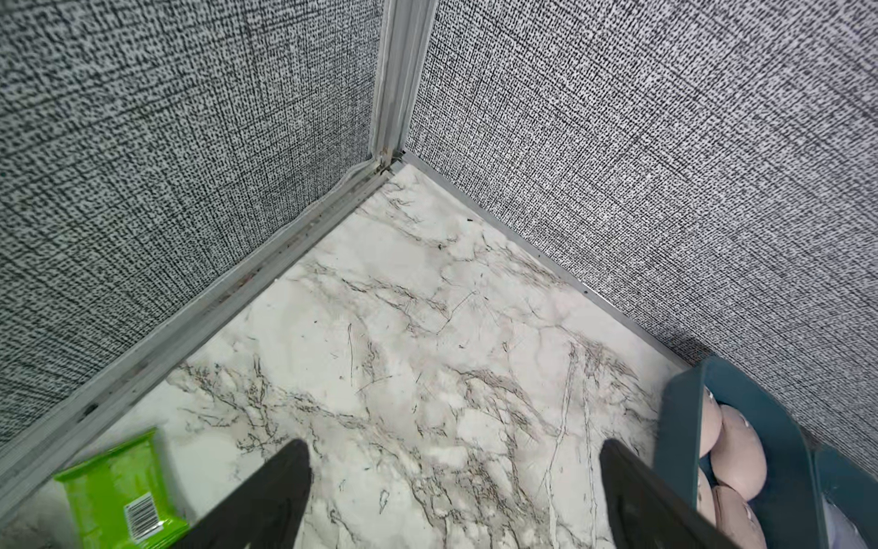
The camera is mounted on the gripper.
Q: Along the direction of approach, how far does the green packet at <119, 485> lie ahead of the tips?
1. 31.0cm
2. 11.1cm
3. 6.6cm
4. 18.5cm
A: 3.
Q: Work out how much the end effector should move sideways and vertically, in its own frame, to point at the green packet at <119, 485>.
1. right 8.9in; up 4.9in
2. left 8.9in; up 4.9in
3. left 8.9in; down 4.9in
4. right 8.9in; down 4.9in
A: 3.
